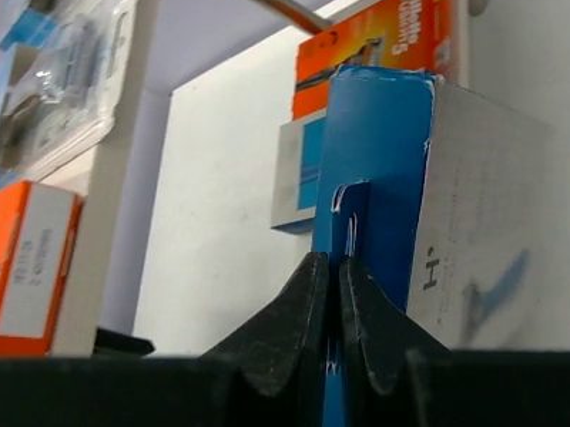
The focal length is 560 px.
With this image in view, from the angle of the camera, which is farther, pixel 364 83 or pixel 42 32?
pixel 42 32

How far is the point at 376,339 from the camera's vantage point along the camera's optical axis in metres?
0.084

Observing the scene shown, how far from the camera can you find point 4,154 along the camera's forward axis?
13.65 inches

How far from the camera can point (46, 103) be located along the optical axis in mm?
314

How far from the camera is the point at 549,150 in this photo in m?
0.442

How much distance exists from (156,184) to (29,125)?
0.754m

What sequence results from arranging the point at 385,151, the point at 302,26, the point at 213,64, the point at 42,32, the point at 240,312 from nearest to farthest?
the point at 385,151
the point at 42,32
the point at 302,26
the point at 240,312
the point at 213,64

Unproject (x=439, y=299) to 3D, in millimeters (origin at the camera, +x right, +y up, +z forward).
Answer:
(48, -27, 172)

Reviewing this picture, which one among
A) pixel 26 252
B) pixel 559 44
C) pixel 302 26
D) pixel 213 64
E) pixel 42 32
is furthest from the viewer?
pixel 213 64

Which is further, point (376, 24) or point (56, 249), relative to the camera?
point (376, 24)

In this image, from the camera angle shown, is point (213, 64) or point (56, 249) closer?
point (56, 249)

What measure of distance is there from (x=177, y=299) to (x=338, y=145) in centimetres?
74.4

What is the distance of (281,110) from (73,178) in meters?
0.523

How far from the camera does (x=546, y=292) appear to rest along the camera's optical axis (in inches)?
16.52

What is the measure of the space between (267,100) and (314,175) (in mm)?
315

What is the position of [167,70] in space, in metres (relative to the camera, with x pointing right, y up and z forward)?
(-0.208, 0.256, 1.009)

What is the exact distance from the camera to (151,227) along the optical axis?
1001 millimetres

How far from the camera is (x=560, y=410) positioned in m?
0.031

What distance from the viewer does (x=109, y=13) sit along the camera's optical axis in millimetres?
286

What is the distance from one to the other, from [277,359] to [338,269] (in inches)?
2.04

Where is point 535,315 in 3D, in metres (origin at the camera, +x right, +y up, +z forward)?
(0.194, -0.079, 0.423)

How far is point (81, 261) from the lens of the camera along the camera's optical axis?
0.803 ft

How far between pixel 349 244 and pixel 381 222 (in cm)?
1.2
